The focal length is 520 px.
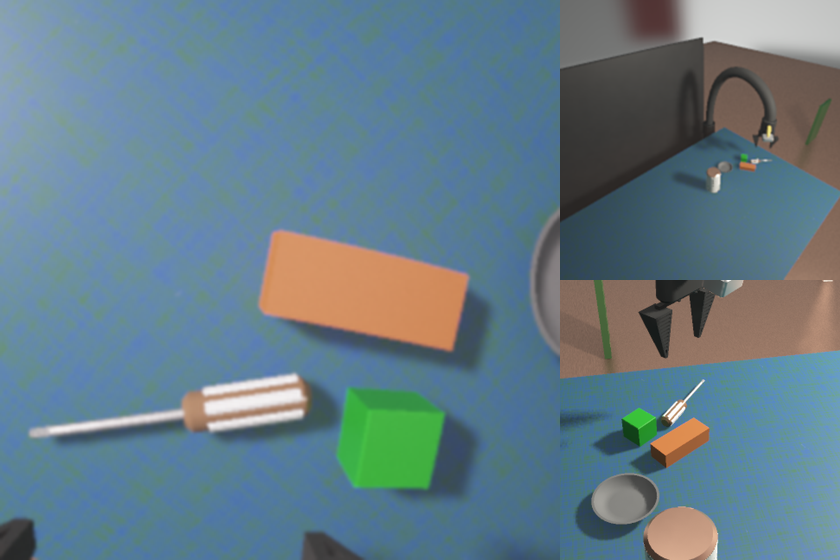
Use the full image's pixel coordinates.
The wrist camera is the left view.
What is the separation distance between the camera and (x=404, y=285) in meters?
0.208

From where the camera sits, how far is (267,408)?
8.25 inches

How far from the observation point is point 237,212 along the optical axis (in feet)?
0.726

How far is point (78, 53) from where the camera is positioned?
0.678 feet

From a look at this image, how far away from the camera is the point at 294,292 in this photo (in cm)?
20.3

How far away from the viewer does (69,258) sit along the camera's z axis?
212 millimetres

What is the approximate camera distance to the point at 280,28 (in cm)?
21.8

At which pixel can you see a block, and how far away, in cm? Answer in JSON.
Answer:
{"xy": [390, 437], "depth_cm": 20.1}

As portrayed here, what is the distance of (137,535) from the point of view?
0.225 m

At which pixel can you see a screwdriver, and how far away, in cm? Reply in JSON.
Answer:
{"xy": [217, 408], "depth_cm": 20.6}
